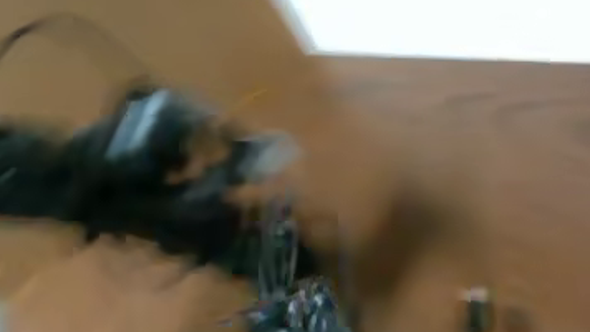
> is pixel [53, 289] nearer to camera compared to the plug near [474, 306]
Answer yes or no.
No
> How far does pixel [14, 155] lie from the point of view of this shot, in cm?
36.0 centimetres
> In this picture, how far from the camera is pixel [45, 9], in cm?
92.0 centimetres
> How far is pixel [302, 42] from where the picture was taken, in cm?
114.8 centimetres
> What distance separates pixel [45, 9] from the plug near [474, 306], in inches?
33.4 inches
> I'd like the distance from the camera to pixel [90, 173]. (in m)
0.379 metres
